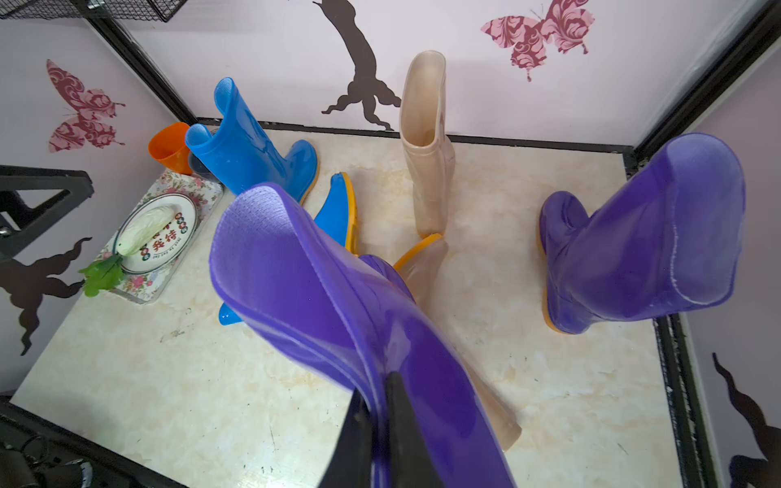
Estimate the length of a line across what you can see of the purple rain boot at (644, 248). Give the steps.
Real size ≈ 13.5 cm
Edge pixels: (630, 179), (658, 316)
Apparent size = √((658 - 630)² + (316 - 179)²) = 140 px
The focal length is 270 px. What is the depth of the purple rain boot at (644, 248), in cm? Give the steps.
Depth = focal length · real size / apparent size = 270 · 13.5 / 140 = 26.0 cm
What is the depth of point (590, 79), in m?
0.52
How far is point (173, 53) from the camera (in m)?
0.68
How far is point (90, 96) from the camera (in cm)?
62.9
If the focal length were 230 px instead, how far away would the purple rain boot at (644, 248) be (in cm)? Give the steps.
Depth = focal length · real size / apparent size = 230 · 13.5 / 140 = 22.2 cm
